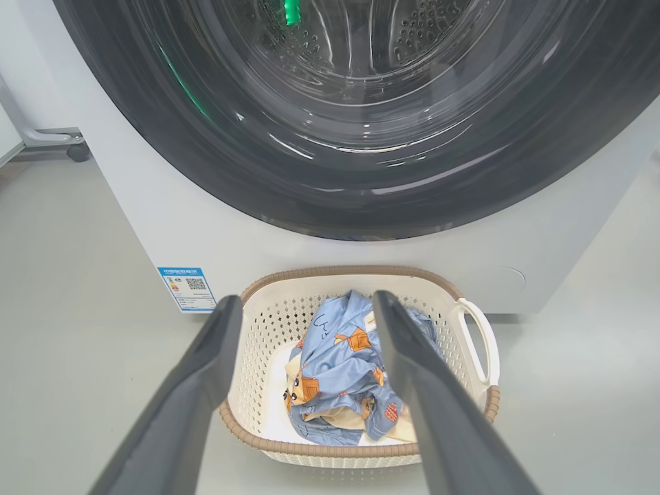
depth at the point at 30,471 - 0.404 metres
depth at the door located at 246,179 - 0.337 metres
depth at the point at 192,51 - 0.280 metres
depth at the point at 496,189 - 0.334 metres
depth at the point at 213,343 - 0.085 metres
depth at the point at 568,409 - 0.473 metres
